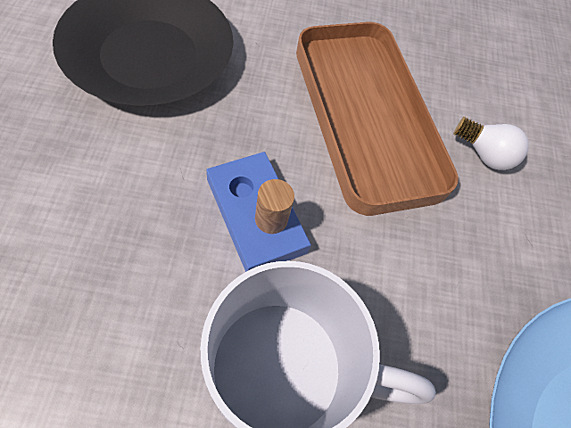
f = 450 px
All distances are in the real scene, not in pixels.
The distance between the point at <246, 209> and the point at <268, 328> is 80 mm.
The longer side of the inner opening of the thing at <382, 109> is 177 mm.
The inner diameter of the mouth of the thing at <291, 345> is 78 mm.
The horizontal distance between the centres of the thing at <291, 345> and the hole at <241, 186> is 122 mm.
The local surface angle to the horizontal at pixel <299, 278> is 89 degrees.
